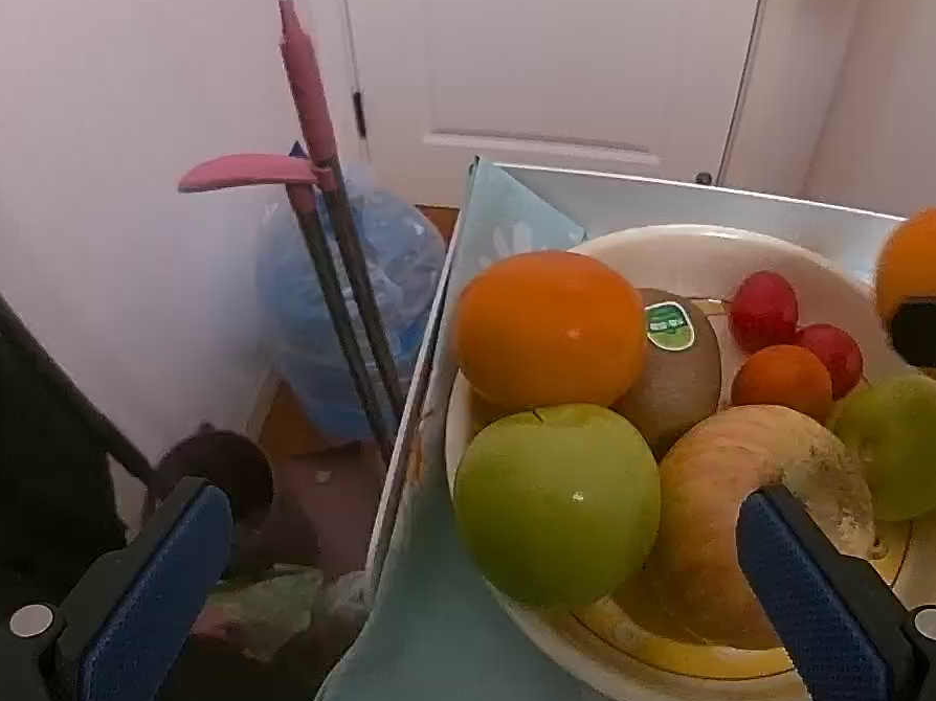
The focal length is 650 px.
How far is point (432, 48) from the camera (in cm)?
114.6
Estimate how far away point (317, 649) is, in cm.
59.0
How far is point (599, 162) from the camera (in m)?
1.294
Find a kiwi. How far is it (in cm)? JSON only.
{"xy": [680, 382], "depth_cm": 20.6}
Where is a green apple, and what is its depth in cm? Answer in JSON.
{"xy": [557, 491], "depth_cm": 14.0}
